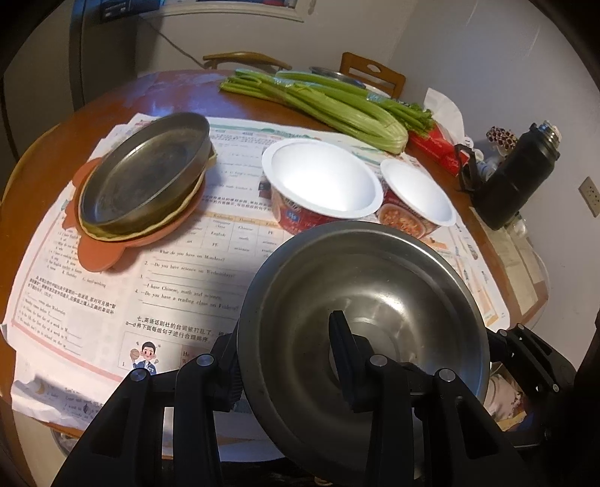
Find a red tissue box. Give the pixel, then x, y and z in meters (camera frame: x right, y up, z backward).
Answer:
(437, 146), at (0.332, 0.259, -0.426)

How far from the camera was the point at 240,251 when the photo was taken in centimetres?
18.4

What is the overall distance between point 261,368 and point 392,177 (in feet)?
0.84

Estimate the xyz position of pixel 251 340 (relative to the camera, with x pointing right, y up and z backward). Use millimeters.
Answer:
(-17, -33, -85)

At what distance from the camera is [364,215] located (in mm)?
166

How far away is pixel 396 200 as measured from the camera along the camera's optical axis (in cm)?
21.2

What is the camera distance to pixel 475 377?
0.302 ft

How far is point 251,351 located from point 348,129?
400 mm

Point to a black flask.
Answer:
(514, 180)

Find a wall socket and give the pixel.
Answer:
(589, 191)

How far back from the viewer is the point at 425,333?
0.447 feet

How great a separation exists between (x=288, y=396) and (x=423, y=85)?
141.2 cm

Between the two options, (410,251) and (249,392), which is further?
(410,251)

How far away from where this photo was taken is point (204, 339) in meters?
0.14

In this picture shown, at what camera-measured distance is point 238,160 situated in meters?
0.25

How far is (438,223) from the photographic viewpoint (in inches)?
7.74

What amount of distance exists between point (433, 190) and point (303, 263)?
0.23 metres

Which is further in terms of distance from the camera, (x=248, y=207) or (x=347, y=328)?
(x=248, y=207)

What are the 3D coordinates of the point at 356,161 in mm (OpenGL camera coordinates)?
(60, 94, -212)

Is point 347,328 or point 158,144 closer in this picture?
point 347,328
